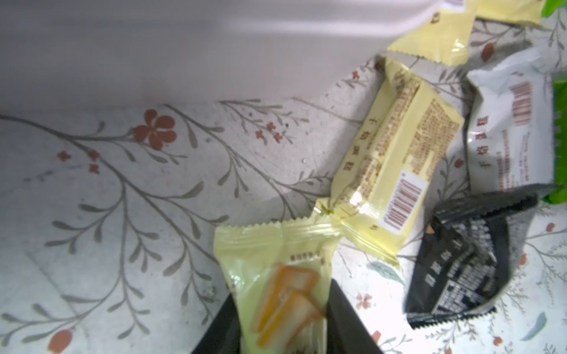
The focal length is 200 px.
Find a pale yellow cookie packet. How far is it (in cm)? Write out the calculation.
Location: (412, 124)
Endpoints: (352, 142), (430, 180)
Apparent size = √((430 - 352)² + (180 - 142)²) = 87 px
Real size ≈ 4.0 cm
Depth = focal length × real size / apparent size = 200 × 4.0 / 87 = 9.2 cm
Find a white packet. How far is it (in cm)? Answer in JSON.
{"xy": [511, 122], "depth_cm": 10.4}
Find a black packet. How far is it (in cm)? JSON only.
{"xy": [467, 261], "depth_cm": 9.6}
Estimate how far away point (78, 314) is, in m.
0.082
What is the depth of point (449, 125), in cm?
9.5
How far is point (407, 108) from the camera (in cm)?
8.9
